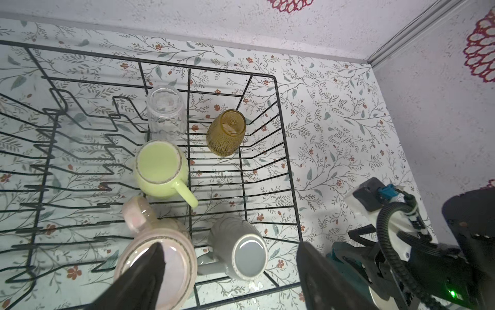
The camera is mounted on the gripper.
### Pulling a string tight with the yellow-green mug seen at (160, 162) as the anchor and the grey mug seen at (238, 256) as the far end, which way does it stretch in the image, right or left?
right

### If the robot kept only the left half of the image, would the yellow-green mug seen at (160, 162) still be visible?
yes

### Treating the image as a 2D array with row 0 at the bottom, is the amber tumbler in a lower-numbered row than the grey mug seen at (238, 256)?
no

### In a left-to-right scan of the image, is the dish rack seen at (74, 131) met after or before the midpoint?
before

